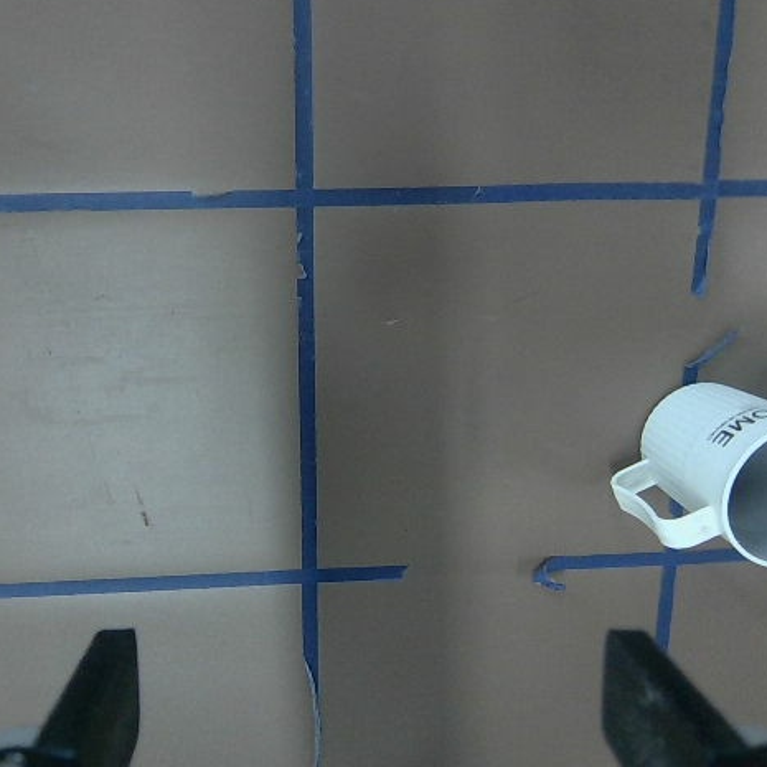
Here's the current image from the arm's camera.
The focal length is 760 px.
<question>How far in the gripper's pointing direction does the cup located at (739,457) lie beyond the fingertips?
a: 45cm
b: 12cm
c: 23cm
d: 88cm</question>
<answer>c</answer>
<question>Side of the cup located at (739,457) with respect to the end effector: left or right?
a: left
b: right</question>
<answer>b</answer>
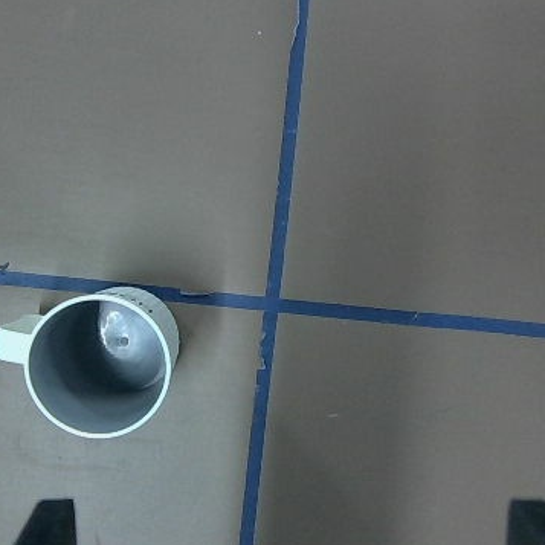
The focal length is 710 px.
<question>How far in the gripper's pointing direction does the cup located at (96,356) lie beyond the fingertips?
a: 151cm
b: 71cm
c: 322cm
d: 33cm</question>
<answer>d</answer>
<question>Side of the cup located at (96,356) with respect to the end effector: left or right?
a: right
b: left</question>
<answer>b</answer>
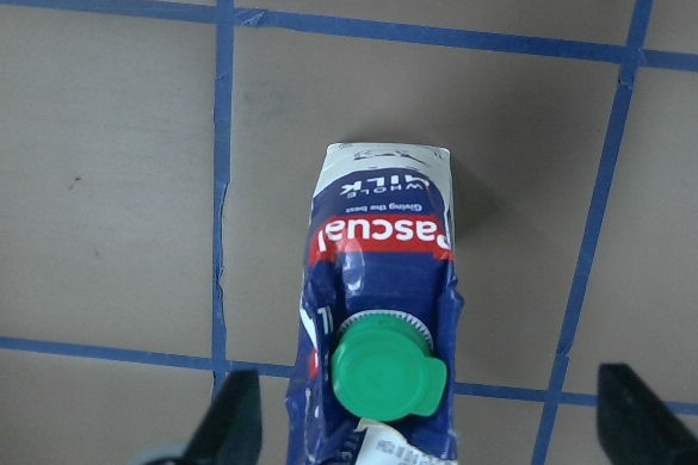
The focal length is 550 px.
<question>Side of the green cap located at (388,378) with respect to the end effector: left or right?
a: left
b: right</question>
<answer>a</answer>
